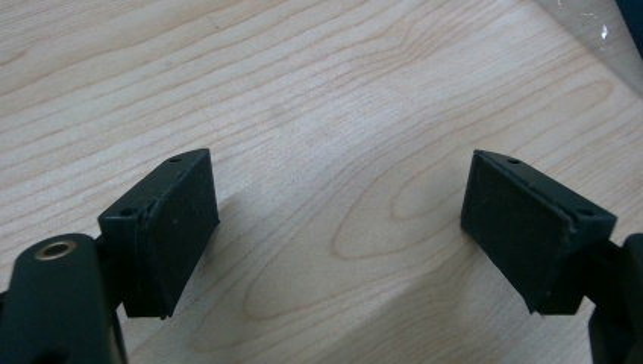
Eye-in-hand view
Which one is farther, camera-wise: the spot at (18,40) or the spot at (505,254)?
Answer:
The spot at (18,40).
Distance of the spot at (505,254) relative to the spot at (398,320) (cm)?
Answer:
3.5 centimeters.
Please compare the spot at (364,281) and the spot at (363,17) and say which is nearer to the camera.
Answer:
The spot at (364,281).
